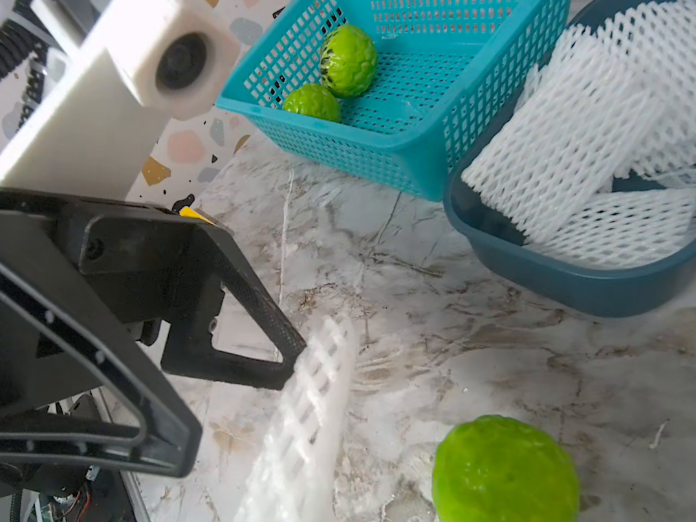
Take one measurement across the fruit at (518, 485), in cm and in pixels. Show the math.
True size: about 7.2 cm
Edges: (438, 516), (573, 465)
Apparent size = sqrt((573 - 438)^2 + (516 - 465)^2) = 144 px
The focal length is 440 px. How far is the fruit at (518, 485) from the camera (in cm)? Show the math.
Distance = focal length * true size / apparent size = 440 * 7.2 / 144 = 22.0 cm
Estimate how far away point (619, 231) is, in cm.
27.4
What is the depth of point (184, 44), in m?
0.13
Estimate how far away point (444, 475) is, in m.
0.24
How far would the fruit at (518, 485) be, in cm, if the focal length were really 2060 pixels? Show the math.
Distance = focal length * true size / apparent size = 2060 * 7.2 / 144 = 103.0 cm
